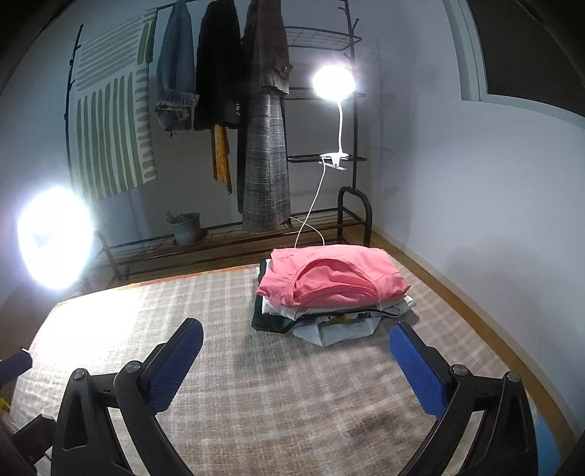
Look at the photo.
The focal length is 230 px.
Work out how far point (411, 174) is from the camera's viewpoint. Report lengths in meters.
1.087 m.
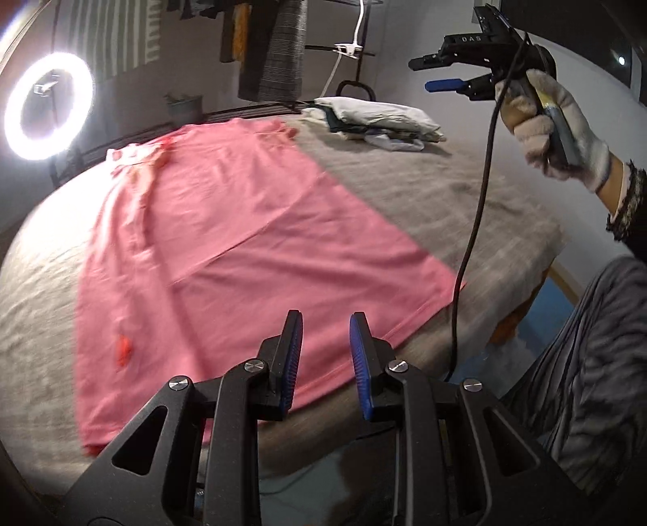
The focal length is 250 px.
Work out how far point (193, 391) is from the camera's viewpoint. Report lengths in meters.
0.063 m.
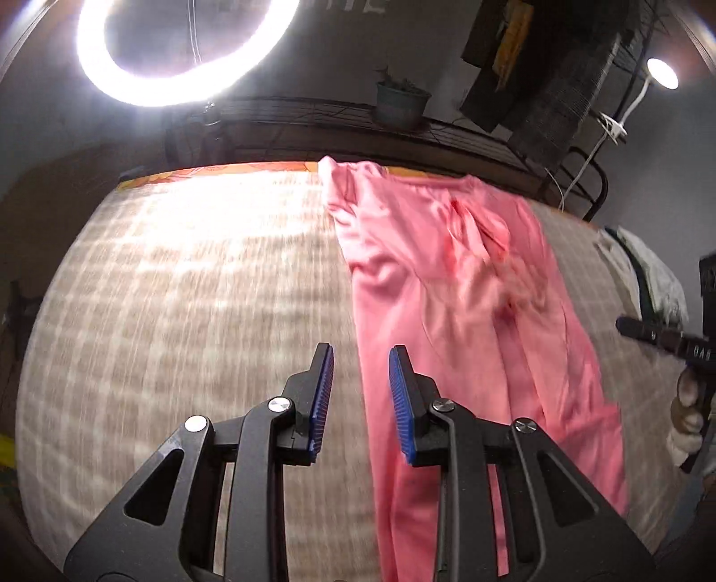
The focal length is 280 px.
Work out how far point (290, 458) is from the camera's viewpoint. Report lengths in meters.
0.065 m.
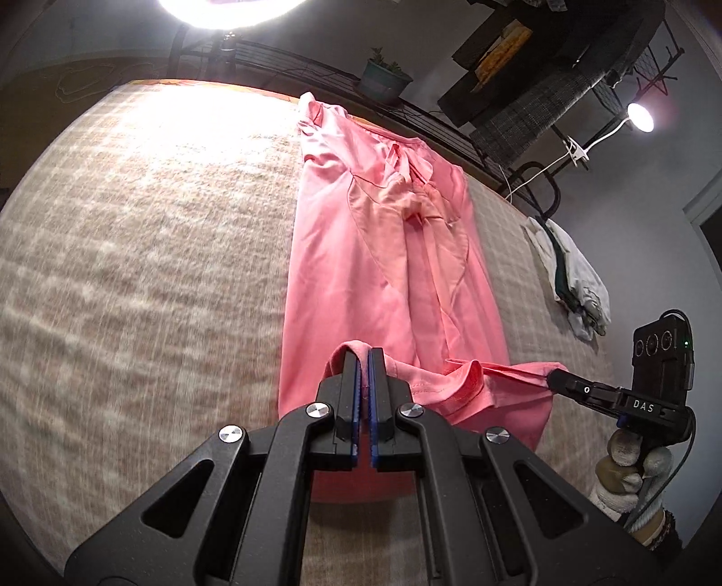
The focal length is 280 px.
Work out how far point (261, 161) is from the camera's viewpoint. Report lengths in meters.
0.257 m.
